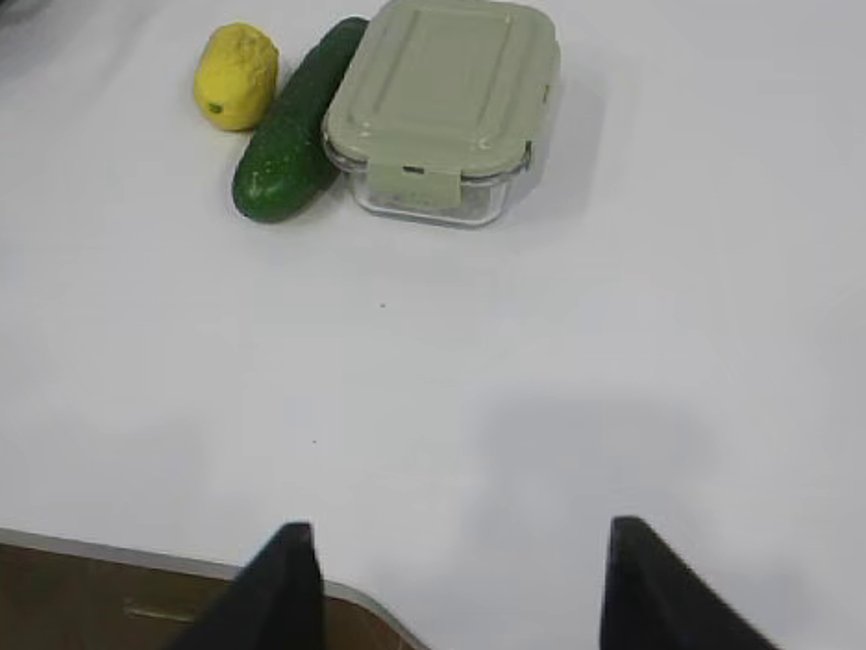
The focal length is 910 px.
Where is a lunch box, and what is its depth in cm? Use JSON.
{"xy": [439, 102], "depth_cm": 45.0}
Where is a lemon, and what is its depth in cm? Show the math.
Pixel: (237, 73)
Opposite edges: (216, 128), (256, 28)
Apparent size = √((256 - 216)² + (128 - 28)²) = 108 px
Physical size ≈ 6.0 cm
Depth = focal length × physical size / apparent size = 910 × 6.0 / 108 = 50.6 cm
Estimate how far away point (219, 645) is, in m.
0.087
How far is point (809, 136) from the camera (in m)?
0.518
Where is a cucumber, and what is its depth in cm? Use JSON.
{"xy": [293, 145], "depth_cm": 46.9}
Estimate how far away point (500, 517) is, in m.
0.383
